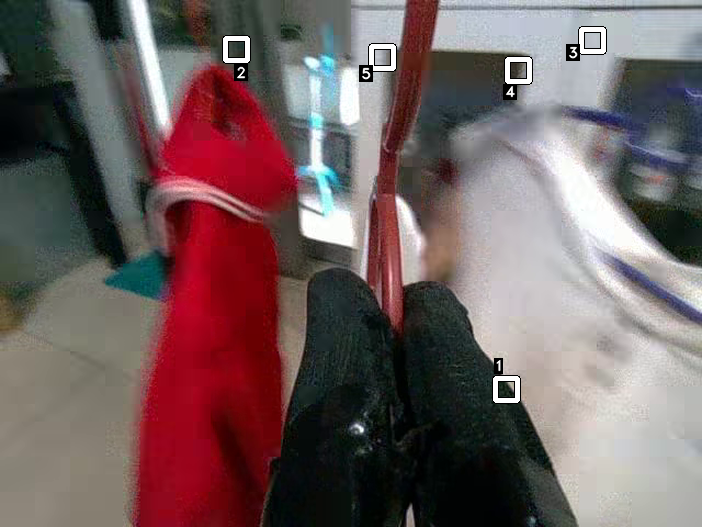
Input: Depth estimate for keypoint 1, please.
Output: Close to 6.6 cm.
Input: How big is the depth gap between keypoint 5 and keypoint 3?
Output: Keypoint 5 is farther by 14.1 cm.
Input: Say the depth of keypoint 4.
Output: Around 71.2 cm.
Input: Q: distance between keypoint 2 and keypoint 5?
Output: About 54.8 cm, straight-line.
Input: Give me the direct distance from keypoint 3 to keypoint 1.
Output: About 74.5 cm.
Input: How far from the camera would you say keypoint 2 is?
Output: The depth is 115.3 cm.
